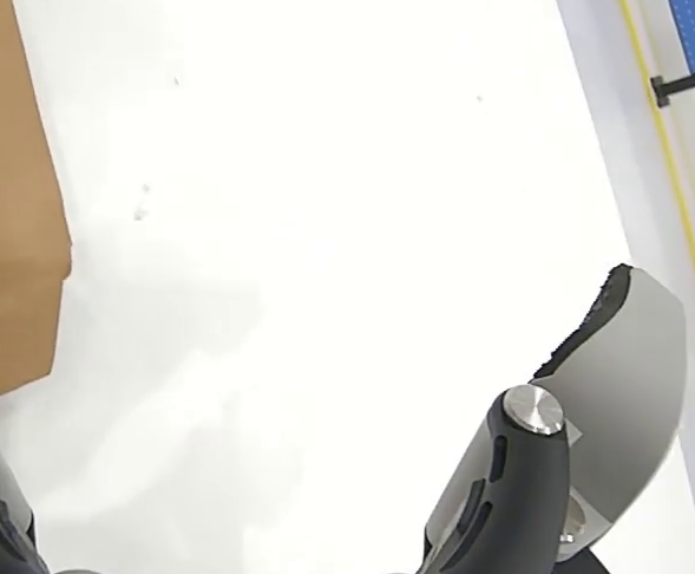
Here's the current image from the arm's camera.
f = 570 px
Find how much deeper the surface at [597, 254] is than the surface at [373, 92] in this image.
12.8 cm
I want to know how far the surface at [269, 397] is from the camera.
20.9 cm
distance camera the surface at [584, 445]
9.1 cm
